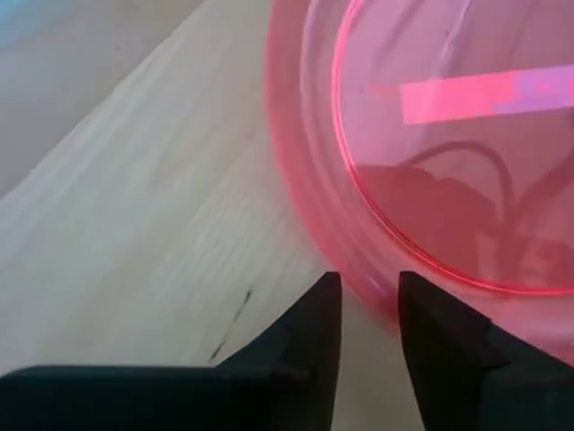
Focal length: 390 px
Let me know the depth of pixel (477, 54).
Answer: 13.8 cm
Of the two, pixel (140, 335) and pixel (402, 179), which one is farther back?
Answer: pixel (402, 179)
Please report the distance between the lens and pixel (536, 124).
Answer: 13.0 cm
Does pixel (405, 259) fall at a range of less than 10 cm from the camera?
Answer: nope
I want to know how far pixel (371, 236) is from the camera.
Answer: 12.5 cm
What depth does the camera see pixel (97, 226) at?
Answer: 11.3 cm
